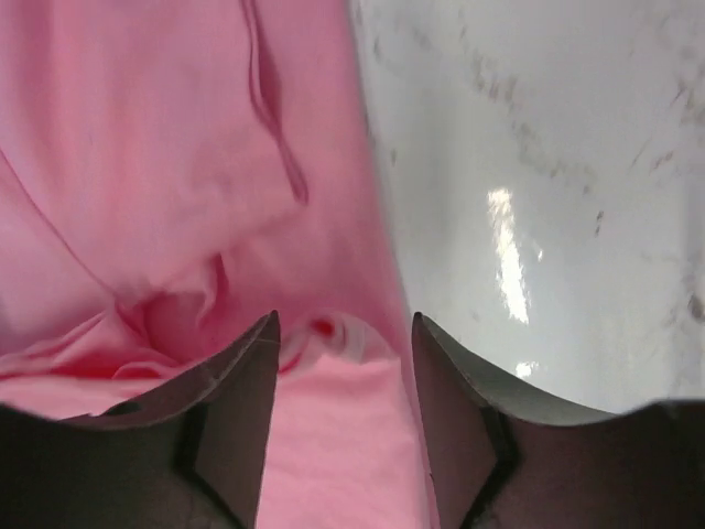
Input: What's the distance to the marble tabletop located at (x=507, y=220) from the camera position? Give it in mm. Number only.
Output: 177
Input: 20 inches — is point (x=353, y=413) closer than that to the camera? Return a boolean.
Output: True
